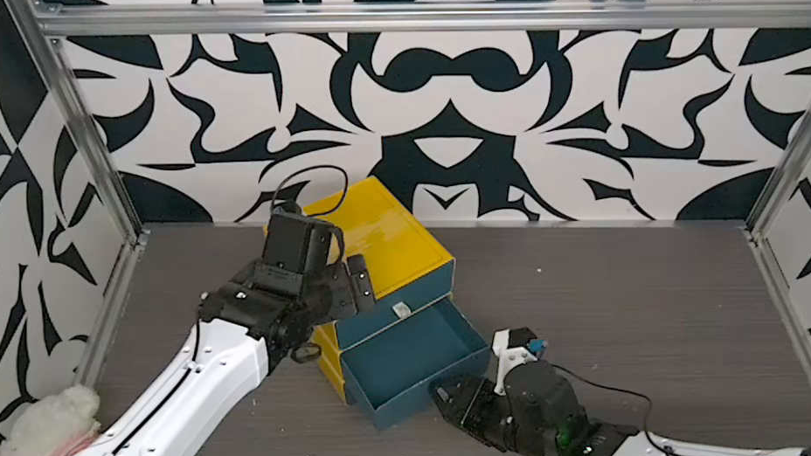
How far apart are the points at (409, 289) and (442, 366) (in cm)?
11.0
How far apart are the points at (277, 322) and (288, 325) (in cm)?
1.2
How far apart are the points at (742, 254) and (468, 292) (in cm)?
51.3
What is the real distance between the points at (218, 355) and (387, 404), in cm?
32.9
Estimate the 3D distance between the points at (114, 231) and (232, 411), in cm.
81.7
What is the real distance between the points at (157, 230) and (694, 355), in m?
0.964
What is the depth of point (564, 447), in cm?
68.3
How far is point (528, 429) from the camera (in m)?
0.697
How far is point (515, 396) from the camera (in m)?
0.675
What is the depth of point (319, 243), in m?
0.661
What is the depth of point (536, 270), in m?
1.170
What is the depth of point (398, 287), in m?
0.852
